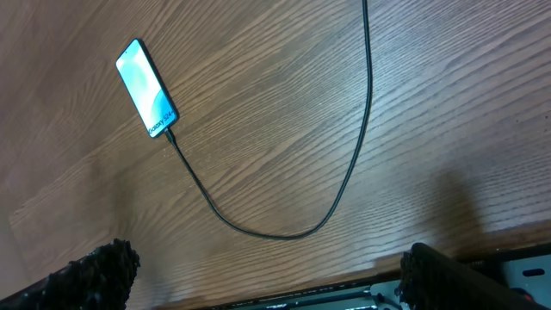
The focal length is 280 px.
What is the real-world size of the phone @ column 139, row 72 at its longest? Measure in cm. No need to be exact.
around 16 centimetres
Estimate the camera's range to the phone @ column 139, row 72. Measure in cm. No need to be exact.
around 47 centimetres
